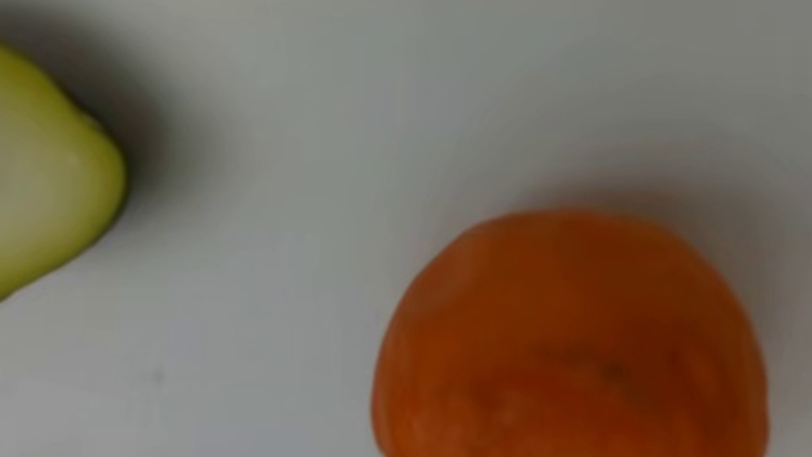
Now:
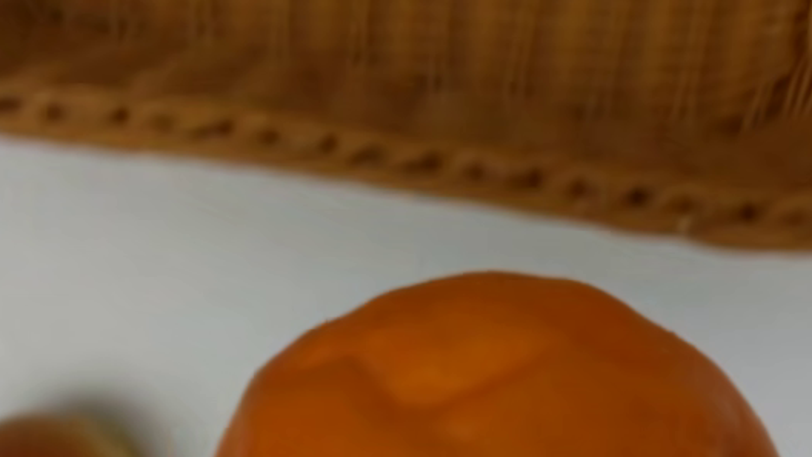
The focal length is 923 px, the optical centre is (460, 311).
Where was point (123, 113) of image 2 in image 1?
out of view
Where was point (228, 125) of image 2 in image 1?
out of view
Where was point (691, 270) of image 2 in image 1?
out of view
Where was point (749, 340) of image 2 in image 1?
out of view
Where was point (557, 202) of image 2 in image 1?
out of view
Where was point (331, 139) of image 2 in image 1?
out of view
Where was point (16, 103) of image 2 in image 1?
out of view
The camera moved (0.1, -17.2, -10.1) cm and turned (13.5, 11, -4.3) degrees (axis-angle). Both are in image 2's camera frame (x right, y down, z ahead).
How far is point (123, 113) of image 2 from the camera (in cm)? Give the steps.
In image 1: out of view, so can't triangulate
Depth by eye: about 21.9 cm
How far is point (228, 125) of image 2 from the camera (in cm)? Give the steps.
In image 1: out of view, so can't triangulate
Depth by eye: about 22.1 cm
